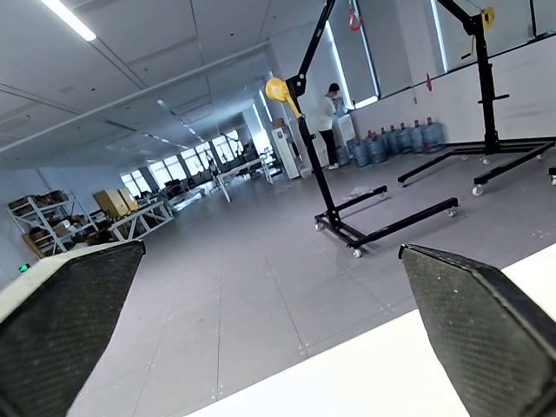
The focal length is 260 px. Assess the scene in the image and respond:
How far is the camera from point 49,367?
5.4 centimetres

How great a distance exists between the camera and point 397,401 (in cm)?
28.2

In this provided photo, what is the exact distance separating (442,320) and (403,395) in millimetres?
278

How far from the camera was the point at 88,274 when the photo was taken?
6.7 centimetres

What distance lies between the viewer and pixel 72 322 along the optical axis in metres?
0.061

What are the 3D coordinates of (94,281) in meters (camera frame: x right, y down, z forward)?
(-0.048, 0.014, 0.069)

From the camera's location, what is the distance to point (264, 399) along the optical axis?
1.131 ft

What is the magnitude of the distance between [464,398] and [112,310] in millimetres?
97

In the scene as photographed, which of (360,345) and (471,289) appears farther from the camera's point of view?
(360,345)

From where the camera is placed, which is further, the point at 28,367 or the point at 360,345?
the point at 360,345

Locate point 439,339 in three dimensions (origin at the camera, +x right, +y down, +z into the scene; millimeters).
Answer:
(46, 32, 75)

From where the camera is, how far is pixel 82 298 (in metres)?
0.065

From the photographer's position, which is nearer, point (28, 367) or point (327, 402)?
point (28, 367)

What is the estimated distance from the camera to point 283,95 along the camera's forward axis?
1.938 m

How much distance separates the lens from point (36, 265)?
0.203 feet

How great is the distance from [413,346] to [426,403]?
0.072 metres

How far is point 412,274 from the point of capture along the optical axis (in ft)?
0.292

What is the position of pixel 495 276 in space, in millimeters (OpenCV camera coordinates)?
(50, 11, 61)

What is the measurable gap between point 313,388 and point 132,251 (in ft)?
1.073

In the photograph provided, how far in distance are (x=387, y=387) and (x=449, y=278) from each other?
0.967 ft
